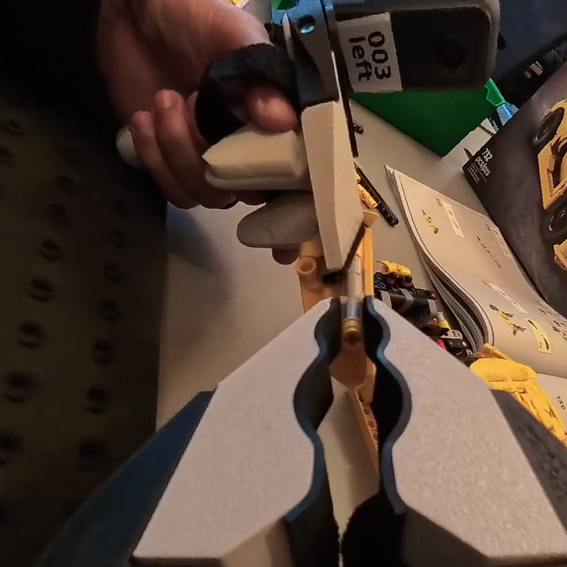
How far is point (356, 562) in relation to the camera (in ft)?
0.569

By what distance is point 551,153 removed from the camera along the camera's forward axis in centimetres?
53.2

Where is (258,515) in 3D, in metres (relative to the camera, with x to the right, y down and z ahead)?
(-0.004, 0.037, 0.066)

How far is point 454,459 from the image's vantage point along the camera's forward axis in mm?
70

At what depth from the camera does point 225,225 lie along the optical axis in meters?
0.306

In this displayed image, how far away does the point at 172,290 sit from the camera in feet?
0.817

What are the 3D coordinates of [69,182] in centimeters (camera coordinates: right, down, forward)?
(-9.3, -4.2, 23.1)

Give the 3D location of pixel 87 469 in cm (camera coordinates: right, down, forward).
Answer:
(-6.4, 6.4, 15.3)

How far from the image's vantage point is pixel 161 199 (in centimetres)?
26.8

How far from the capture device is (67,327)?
0.600 ft

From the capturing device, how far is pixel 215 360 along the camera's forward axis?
9.09 inches

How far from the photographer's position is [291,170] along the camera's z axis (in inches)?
6.95
